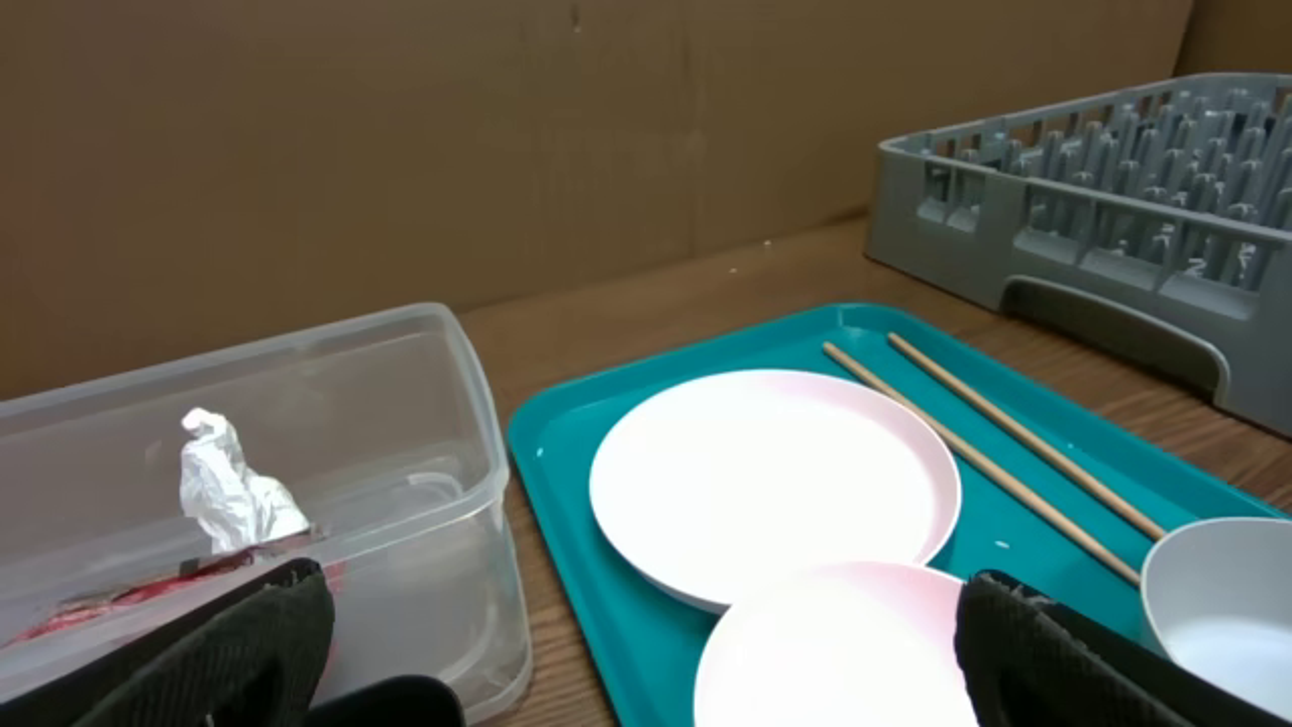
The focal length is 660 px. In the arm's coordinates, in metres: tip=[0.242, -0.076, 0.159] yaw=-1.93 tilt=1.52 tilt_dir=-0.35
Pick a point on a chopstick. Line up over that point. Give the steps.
Chopstick: pixel (990, 467)
Spot straight below the gripper: below the image
Error right in the image ≈ 0.168 m
Error up in the image ≈ 0.209 m
Image right, in the arm's axes = (cos(yaw), sin(yaw)) = (cos(-1.93), sin(-1.93)) = (-0.352, -0.936)
Image up, in the arm's axes = (-sin(yaw), cos(yaw)) = (0.936, -0.352)
Move = error right · image right + error up · image up = 0.168 · (-0.352, -0.936) + 0.209 · (0.936, -0.352) = (0.136, -0.231) m
Target = tip + move = (0.242, -0.076) + (0.136, -0.231) = (0.378, -0.307) m
Length of the move = √(0.136² + (-0.231)²) = 0.268 m
Lined up before moving (within 0.02 m)? 0.268 ≥ 0.02, so no
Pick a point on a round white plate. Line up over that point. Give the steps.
Round white plate: pixel (774, 475)
Spot straight below the gripper: below the image
Error right in the image ≈ 0.056 m
Error up in the image ≈ 0.219 m
Image right, in the arm's axes = (cos(yaw), sin(yaw)) = (cos(-1.93), sin(-1.93)) = (-0.352, -0.936)
Image up, in the arm's axes = (-sin(yaw), cos(yaw)) = (0.936, -0.352)
Move = error right · image right + error up · image up = 0.056 · (-0.352, -0.936) + 0.219 · (0.936, -0.352) = (0.185, -0.130) m
Target = tip + move = (0.242, -0.076) + (0.185, -0.130) = (0.427, -0.206) m
Length of the move = √(0.185² + (-0.130)²) = 0.226 m
Lined up before moving (within 0.02 m)? 0.226 ≥ 0.02, so no
